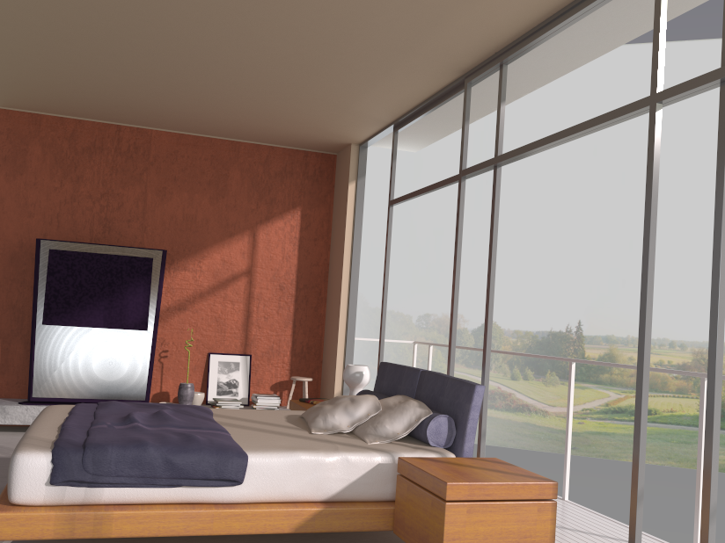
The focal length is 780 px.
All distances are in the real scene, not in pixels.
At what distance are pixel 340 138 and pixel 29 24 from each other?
341cm

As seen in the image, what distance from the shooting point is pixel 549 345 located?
23998 millimetres

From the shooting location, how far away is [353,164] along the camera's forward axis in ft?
27.5

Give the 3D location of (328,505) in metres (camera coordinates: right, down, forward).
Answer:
(-0.17, 1.18, 3.93)

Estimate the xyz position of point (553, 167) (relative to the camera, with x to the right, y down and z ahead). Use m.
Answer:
(6.02, -3.28, 24.43)

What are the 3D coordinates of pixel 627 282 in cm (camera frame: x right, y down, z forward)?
(800, 33, 2329)

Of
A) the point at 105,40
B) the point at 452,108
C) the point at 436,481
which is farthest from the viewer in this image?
the point at 452,108

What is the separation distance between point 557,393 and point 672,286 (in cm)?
468

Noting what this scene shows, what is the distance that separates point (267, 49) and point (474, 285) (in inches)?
786

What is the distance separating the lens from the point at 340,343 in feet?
27.1

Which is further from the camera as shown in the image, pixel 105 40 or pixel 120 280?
pixel 120 280

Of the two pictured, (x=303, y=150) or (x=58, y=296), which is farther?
(x=303, y=150)

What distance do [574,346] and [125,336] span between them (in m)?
18.3

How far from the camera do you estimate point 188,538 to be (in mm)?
4287

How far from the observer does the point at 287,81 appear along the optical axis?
20.9 feet

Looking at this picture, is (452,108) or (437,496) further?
(452,108)

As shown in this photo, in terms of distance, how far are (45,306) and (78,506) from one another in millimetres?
4354

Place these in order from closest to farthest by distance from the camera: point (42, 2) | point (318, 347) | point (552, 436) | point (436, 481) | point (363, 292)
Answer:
point (436, 481) → point (42, 2) → point (318, 347) → point (552, 436) → point (363, 292)

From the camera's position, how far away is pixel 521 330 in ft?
79.9

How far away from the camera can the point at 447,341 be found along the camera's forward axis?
25232mm

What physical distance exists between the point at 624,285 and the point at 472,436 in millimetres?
20361

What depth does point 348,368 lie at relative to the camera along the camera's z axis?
611 centimetres

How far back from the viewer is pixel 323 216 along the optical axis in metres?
8.87
